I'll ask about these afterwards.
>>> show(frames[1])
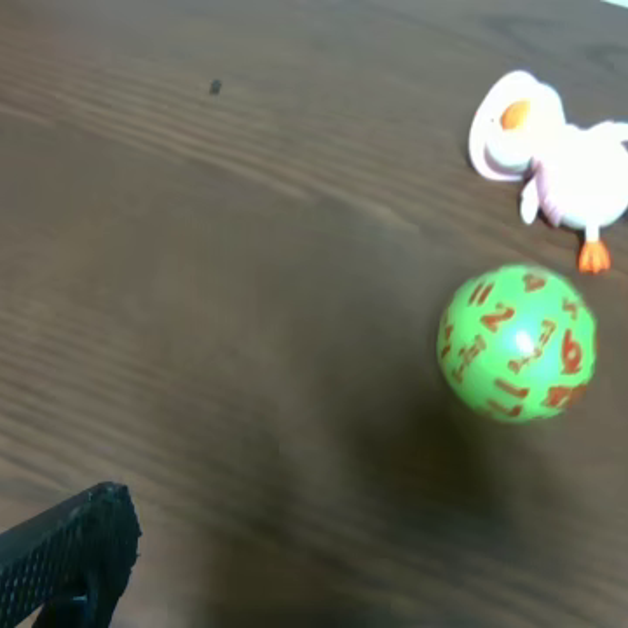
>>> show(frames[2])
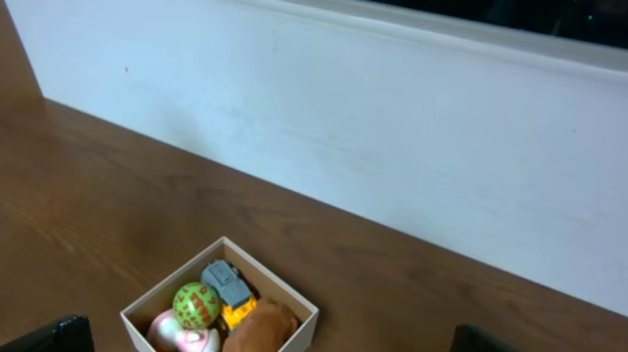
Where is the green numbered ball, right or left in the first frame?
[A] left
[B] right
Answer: B
